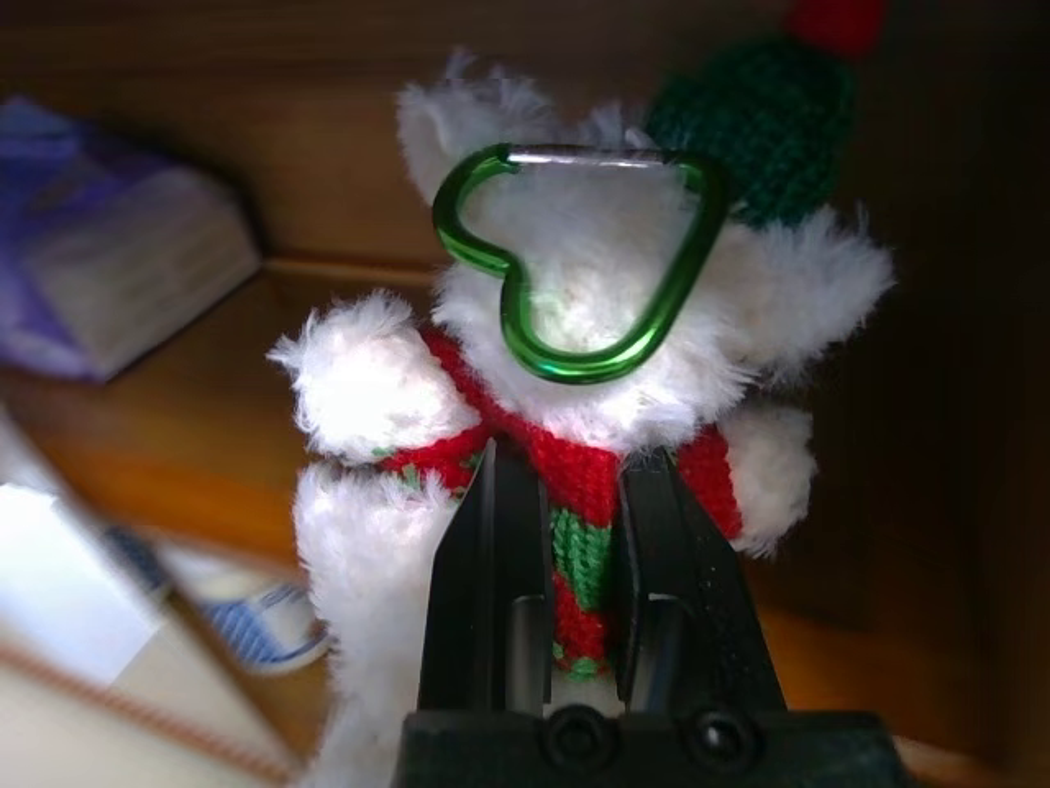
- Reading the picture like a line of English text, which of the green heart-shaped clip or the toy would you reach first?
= the toy
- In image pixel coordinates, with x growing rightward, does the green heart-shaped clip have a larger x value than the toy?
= yes
